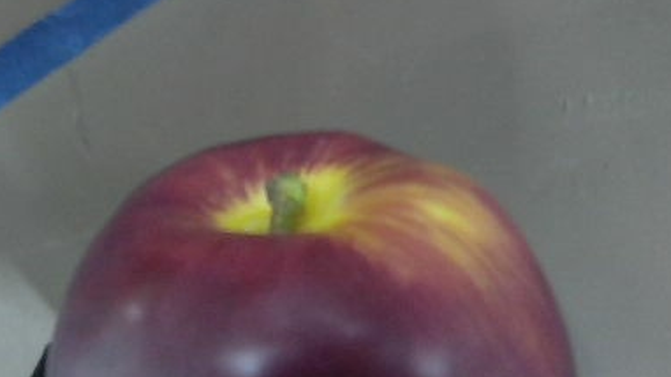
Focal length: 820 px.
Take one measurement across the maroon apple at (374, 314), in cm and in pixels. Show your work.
True size ≈ 8.9 cm
Edge pixels: (58, 314), (559, 314)
Size in the image = 559 − 58 = 501 px
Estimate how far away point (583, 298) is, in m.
0.186
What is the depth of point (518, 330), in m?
0.132
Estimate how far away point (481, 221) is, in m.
0.155
